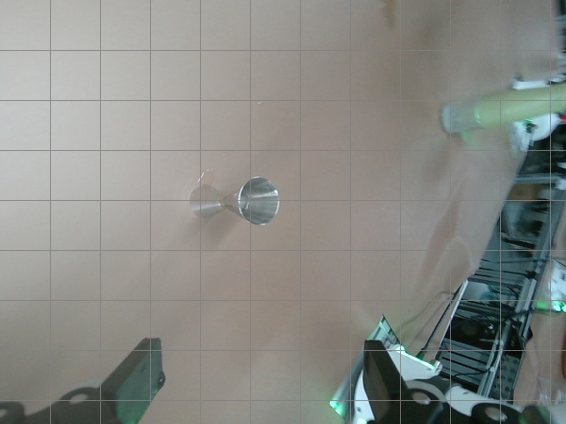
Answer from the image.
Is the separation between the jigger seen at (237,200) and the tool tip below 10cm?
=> no
